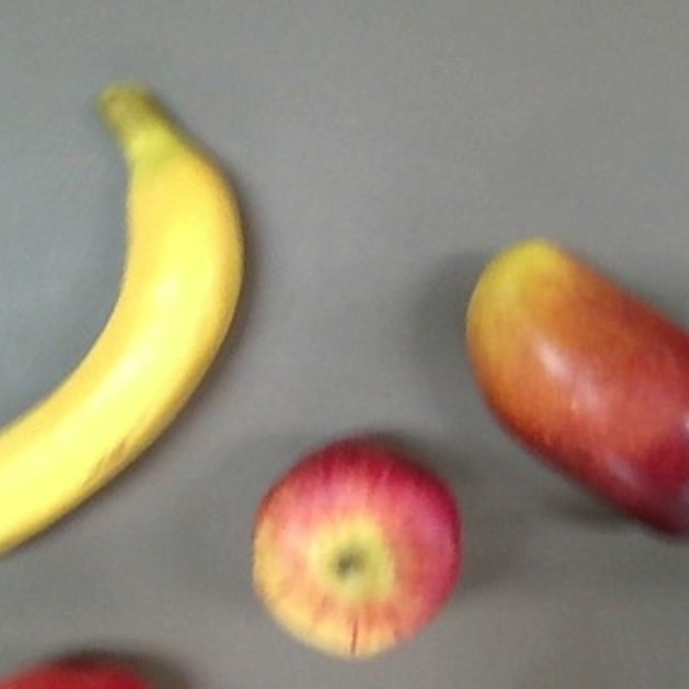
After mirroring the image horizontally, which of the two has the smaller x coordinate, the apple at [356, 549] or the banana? the apple
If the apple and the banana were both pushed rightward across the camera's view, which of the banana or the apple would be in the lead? the apple
